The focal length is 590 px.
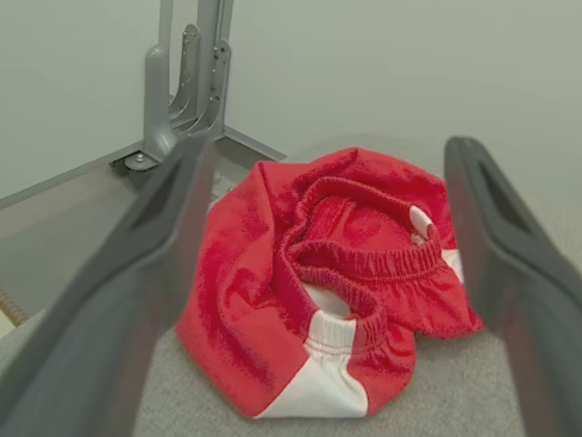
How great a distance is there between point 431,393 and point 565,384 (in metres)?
0.25

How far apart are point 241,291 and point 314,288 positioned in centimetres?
4.4

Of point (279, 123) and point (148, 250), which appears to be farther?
point (279, 123)

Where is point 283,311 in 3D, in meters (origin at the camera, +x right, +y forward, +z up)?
(-0.003, 0.307, -0.046)

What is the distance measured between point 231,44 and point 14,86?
391 millimetres

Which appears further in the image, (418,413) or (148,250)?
(418,413)

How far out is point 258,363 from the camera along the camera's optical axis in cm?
28.2

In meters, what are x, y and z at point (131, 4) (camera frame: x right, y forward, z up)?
(-0.237, 0.830, 0.317)

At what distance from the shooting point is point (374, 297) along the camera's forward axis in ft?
0.99

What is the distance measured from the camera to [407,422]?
290 mm

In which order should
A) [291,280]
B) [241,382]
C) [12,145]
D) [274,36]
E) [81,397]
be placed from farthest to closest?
[274,36], [12,145], [291,280], [241,382], [81,397]

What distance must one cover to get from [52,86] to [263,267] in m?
0.61

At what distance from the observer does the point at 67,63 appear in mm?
793

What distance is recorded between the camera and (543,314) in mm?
75

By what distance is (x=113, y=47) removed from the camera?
2.771 ft

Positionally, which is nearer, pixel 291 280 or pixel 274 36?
pixel 291 280

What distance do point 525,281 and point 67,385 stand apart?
5.8 cm

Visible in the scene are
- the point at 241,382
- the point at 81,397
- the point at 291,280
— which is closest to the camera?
the point at 81,397

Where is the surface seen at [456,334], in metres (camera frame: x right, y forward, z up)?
(0.086, 0.309, -0.059)

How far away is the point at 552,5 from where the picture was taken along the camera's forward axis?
686 millimetres

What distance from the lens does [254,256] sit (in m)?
0.32

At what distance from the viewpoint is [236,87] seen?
1.05m

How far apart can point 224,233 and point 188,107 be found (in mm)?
780
